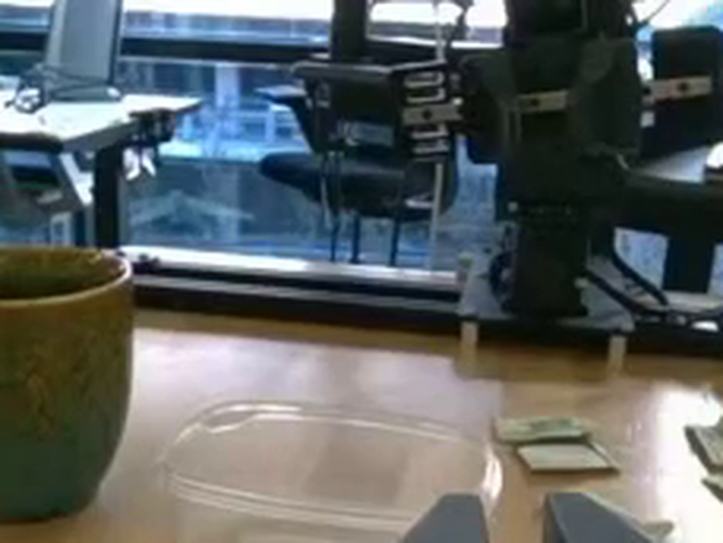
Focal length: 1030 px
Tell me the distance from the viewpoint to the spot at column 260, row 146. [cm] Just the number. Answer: 332
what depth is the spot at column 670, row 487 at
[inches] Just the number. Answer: 21
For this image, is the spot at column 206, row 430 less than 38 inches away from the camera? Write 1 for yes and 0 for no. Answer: 1
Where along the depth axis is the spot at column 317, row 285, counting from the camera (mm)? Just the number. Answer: 818
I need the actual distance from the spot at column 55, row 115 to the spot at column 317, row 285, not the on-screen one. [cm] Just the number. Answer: 165
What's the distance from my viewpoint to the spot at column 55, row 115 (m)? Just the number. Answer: 2.30
